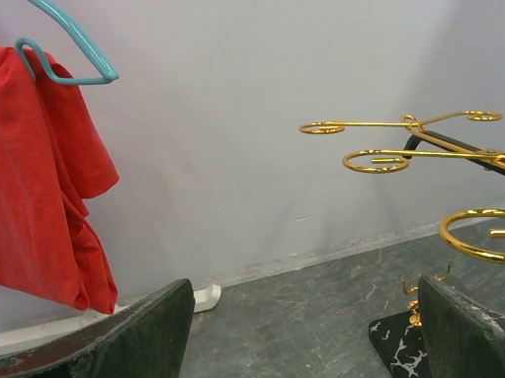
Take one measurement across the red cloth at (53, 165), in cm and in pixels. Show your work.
Real size ≈ 19.7 cm
Opposite edges: (53, 82), (53, 300)
Apparent size = 300 - 82 = 218 px
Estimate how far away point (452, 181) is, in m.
0.745
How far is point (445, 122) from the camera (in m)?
0.679
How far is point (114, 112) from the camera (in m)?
0.518
